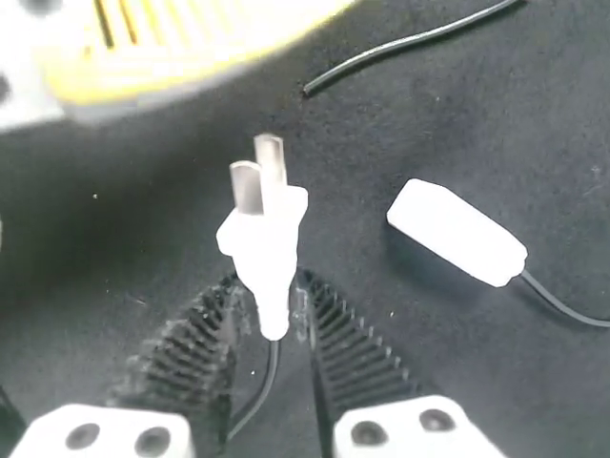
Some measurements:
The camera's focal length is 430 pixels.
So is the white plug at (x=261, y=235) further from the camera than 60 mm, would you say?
yes
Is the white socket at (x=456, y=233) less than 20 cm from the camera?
yes
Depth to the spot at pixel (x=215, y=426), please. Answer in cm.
8.7 cm from the camera.
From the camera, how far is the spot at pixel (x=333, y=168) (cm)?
The depth is 18.0 cm.
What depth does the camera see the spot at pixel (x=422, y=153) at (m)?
Around 0.180 m.
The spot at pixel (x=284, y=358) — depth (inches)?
It's about 7.7 in away.
